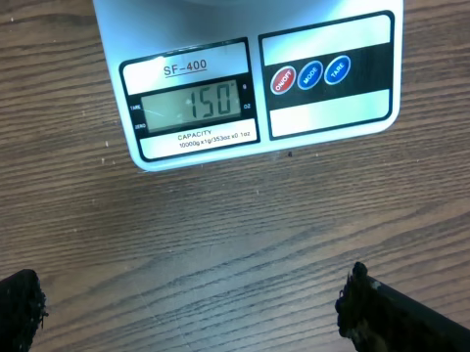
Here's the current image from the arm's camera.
Q: From the wrist camera view, how far is the display from the fingertips in centimetres?
A: 10.6 cm
Q: To get the tool pointing straight at the scale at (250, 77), which way do I go and by how much in centimetres?
A: 2.8 cm right and 4.5 cm up
Q: how far forward must the claw go to be level with the scale
Measure in centimetres.
A: 10.4 cm
